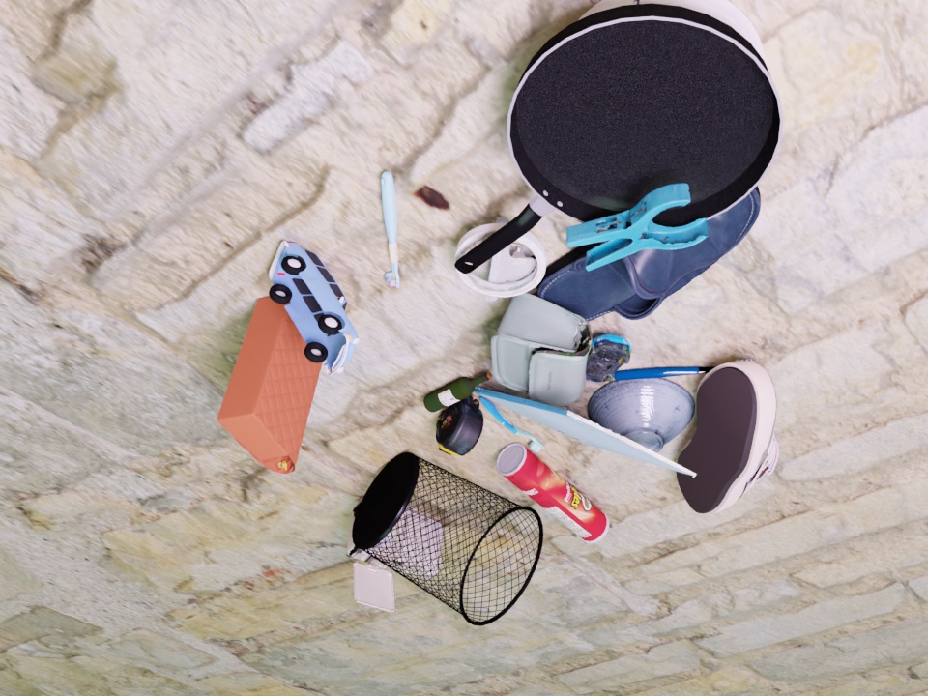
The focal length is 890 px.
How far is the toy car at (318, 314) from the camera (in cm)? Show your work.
Edge pixels: (277, 247), (347, 362)
Real size parallel to the image plane ≈ 14.0 cm
Size in pixels = √((347 - 277)² + (362 - 247)²) = 135 px
Distance from the camera = focal length × real size / size in pixels = 890 × 14.0 / 135 = 92.3 cm
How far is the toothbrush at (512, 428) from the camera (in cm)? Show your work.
Edge pixels: (479, 398), (541, 450)
Real size parallel to the image plane ≈ 10.6 cm
Size in pixels = √((541 - 479)² + (450 - 398)²) = 81 px
Distance from the camera = focal length × real size / size in pixels = 890 × 10.6 / 81 = 116.5 cm
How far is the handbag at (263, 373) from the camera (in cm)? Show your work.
Edge pixels: (260, 298), (289, 472)
Real size parallel to the image plane ≈ 19.7 cm
Size in pixels = √((289 - 260)² + (472 - 298)²) = 176 px
Distance from the camera = focal length × real size / size in pixels = 890 × 19.7 / 176 = 99.6 cm
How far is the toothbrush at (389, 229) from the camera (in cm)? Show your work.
Edge pixels: (387, 171), (392, 287)
Real size parallel to the image plane ≈ 12.0 cm
Size in pixels = √((392 - 387)² + (287 - 171)²) = 116 px
Distance from the camera = focal length × real size / size in pixels = 890 × 12.0 / 116 = 92.1 cm
